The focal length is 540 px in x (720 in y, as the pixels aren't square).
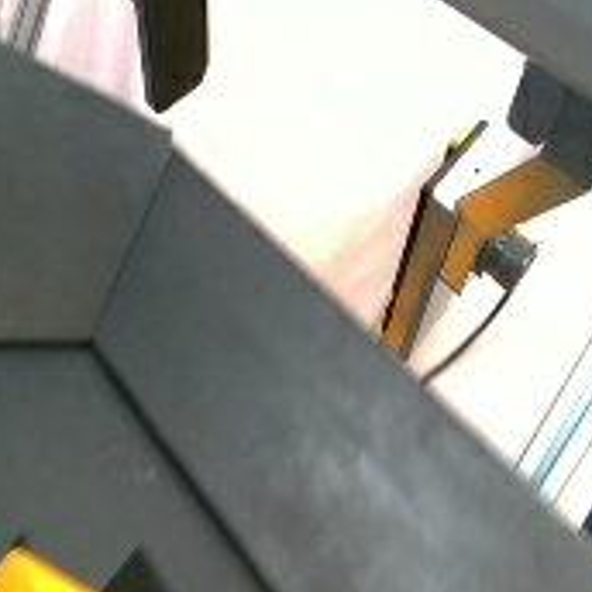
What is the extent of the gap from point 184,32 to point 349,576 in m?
0.365

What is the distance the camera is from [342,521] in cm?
44.6

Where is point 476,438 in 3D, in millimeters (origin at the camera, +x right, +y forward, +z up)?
(158, 491, -95)

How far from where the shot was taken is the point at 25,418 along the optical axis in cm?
39.9

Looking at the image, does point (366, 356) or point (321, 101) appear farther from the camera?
point (321, 101)

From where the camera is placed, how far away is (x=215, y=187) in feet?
2.063

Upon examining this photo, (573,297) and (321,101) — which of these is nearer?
(573,297)

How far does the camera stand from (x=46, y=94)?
1.627 ft

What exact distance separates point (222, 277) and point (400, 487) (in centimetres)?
23.7

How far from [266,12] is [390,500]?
54.5 cm

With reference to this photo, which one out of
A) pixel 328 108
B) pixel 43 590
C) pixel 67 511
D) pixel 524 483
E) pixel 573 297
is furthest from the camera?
pixel 328 108

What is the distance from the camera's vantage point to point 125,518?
39.0cm

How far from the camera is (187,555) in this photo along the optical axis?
401 mm

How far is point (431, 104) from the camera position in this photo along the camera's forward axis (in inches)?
24.81

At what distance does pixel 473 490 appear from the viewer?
46.6cm

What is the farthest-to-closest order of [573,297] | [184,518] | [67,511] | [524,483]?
[573,297], [524,483], [184,518], [67,511]

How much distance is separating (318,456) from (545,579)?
188 mm

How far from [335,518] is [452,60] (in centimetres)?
41.0

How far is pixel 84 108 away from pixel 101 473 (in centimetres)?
28.8

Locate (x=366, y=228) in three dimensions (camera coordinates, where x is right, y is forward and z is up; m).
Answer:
(0.082, 0.649, 0.060)

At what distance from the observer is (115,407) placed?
1.579 ft

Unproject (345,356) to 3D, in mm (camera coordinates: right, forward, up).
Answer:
(47, 525, -43)
